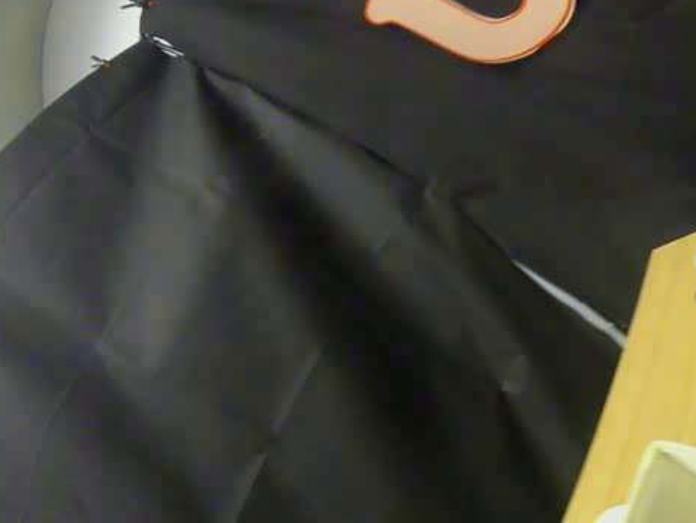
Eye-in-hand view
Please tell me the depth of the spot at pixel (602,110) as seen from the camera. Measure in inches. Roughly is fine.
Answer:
About 27 in.
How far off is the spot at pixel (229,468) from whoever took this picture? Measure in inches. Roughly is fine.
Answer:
About 31 in.
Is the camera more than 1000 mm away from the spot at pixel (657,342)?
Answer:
No.
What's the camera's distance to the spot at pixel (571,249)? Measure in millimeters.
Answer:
About 980 mm.
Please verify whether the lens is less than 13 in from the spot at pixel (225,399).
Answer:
No.
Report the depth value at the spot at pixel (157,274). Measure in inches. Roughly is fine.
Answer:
About 35 in.
